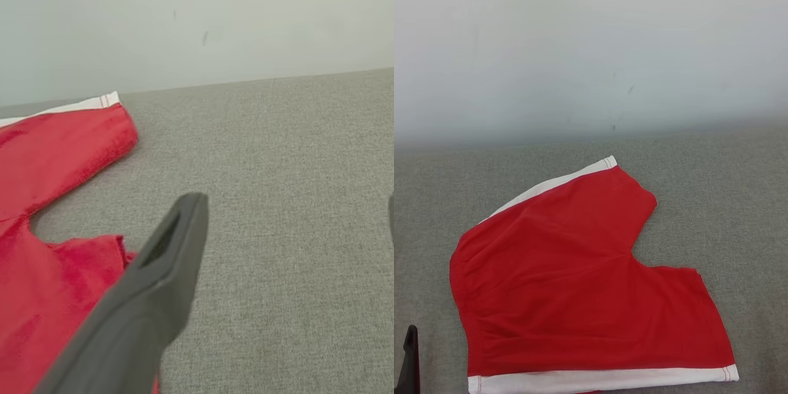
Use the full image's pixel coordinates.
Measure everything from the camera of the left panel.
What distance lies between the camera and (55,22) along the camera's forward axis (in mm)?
619

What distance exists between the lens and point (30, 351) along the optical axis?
0.827 feet

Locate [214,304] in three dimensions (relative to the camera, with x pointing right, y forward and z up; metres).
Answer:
(0.010, 0.252, -0.056)

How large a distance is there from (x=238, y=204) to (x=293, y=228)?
1.69 inches

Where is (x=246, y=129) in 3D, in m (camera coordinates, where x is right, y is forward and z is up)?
(0.040, 0.374, 0.055)

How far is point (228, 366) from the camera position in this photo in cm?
22.7

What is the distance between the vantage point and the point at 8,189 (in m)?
0.352

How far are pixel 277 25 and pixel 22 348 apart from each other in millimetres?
468

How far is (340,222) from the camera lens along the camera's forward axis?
0.271 metres

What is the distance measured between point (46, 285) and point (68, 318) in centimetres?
2.6

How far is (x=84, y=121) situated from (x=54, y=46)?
0.279m

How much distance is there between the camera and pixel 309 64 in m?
0.594

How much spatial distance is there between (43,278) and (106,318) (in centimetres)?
20.5

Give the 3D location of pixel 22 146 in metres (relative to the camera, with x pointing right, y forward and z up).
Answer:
(-0.136, 0.405, 0.041)

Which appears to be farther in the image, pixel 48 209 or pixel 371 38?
pixel 371 38

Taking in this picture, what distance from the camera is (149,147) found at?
376 millimetres

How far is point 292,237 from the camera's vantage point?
271mm

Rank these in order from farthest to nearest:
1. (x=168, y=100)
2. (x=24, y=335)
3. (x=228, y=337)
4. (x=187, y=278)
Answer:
(x=168, y=100) → (x=24, y=335) → (x=228, y=337) → (x=187, y=278)

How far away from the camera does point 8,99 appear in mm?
701

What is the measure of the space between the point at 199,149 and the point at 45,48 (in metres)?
0.380

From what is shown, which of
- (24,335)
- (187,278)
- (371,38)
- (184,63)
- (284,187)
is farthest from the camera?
(184,63)

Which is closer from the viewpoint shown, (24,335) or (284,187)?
(24,335)

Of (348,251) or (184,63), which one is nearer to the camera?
(348,251)
